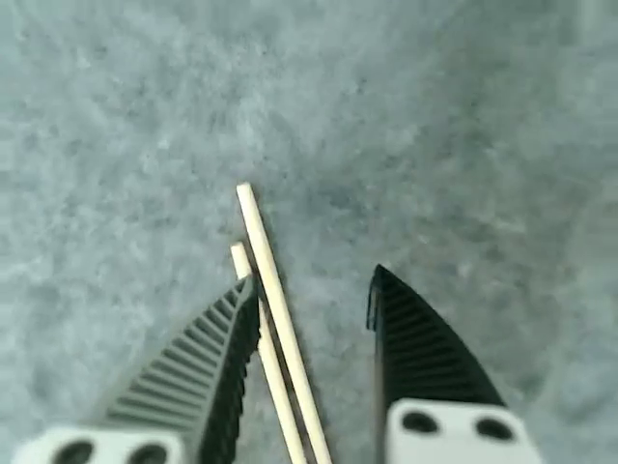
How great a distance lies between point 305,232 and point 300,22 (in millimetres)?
64

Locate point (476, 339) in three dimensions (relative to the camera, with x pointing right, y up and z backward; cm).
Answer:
(6.3, -3.9, -16.3)

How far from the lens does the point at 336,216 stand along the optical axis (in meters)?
0.145

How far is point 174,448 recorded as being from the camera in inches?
2.74

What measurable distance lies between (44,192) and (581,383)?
0.664 ft

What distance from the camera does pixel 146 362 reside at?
0.091 m

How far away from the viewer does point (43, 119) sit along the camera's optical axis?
129mm

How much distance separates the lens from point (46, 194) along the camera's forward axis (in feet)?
0.446

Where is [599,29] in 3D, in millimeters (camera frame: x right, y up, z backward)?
(88, 62, -131)

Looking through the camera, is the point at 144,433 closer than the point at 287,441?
Yes

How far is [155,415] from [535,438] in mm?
163

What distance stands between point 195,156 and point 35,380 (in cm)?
10.4

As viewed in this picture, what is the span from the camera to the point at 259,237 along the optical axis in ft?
0.471

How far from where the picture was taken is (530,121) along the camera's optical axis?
13.9cm

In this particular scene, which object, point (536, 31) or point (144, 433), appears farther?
point (536, 31)

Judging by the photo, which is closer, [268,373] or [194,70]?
[194,70]

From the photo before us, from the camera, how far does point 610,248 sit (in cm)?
15.1

